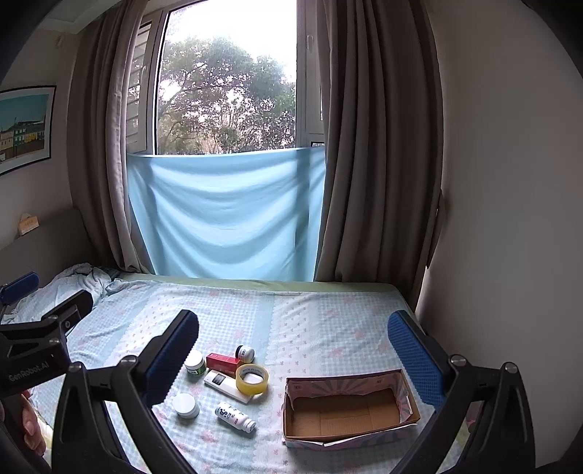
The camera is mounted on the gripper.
- What's the depth to the spot at pixel (205, 125)? I need it in cm. A rough figure will do. Tell me briefly.
- 103 cm or so.
- Is the camera closer to the spot at pixel (209, 182) than to the white round jar at pixel (186, 405)?
- No
- Is the small dark jar at pixel (245, 353) at less than 100 cm from the camera?
- Yes
- Can you measure the white round jar at pixel (186, 405) to the small dark jar at pixel (245, 353)? I need it in cm. A rough figure will do. Tell me briefly.
- Roughly 25 cm in a straight line.
- Estimate the real-world distance between the yellow tape roll at pixel (251, 379) and the red box at pixel (223, 360). I need it in cm. A rough figure will do. Tell me briefly.
- Around 10 cm, point to point.
- For this image, determine the depth of the bed sheet at pixel (310, 321). I need it in cm. A rough figure will do. Tell me briefly.
- That's 82 cm.
- Range to the white remote at pixel (226, 385)? I need it in cm. A rough figure will do. Tell me briefly.
- It's 55 cm away.
- When you look at this picture and think about how far things are from the camera, which would you say is nearer, the empty cardboard box at pixel (346, 408) or the yellow tape roll at pixel (251, 379)? Tell me briefly.
- It looks like the empty cardboard box is nearer.
